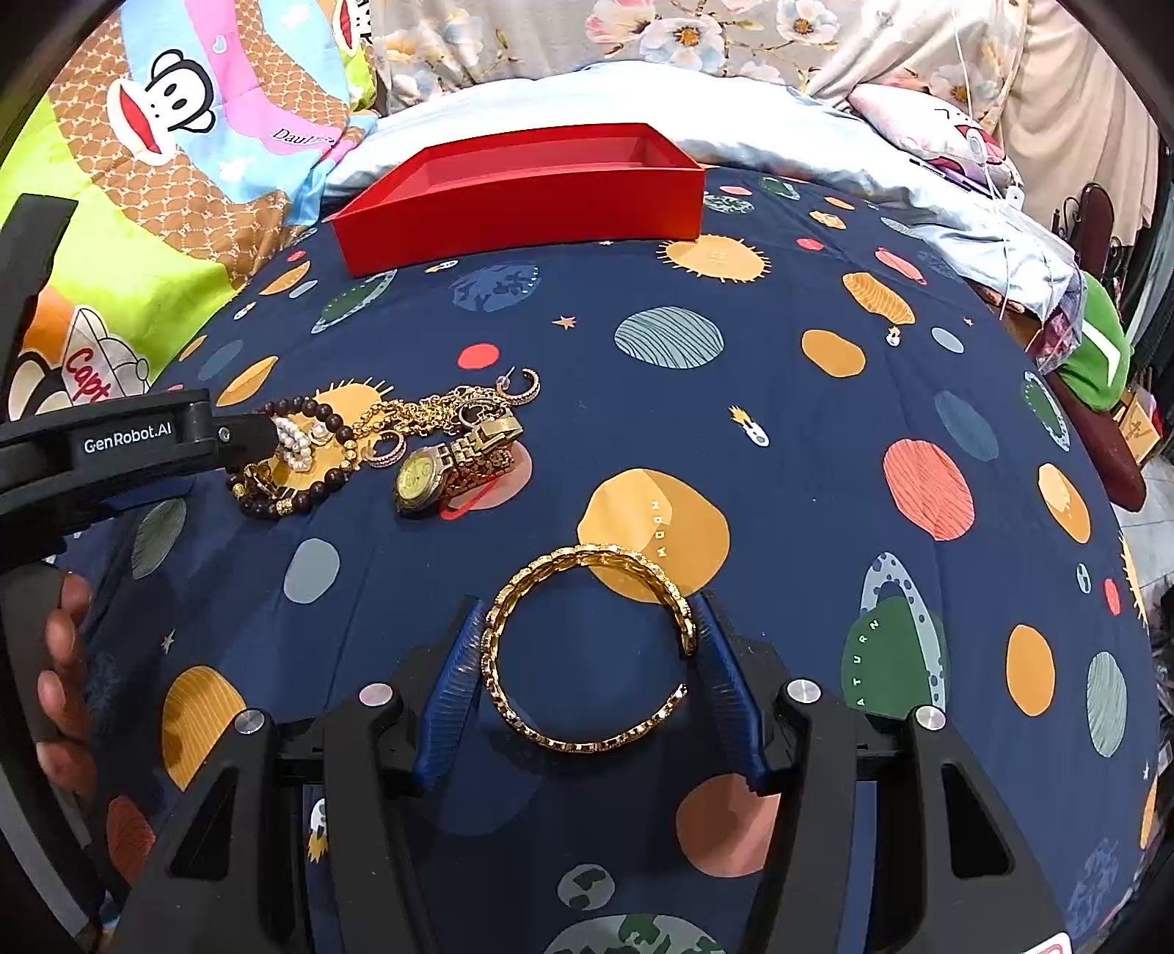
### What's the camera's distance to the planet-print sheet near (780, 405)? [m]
I'd estimate 0.169 m.

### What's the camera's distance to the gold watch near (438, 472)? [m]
I'd estimate 0.143 m.

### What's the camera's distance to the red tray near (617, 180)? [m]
I'd estimate 0.219 m.

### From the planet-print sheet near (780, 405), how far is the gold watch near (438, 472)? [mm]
My estimate is 131 mm.

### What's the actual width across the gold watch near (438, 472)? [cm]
Looks like 1.7 cm.

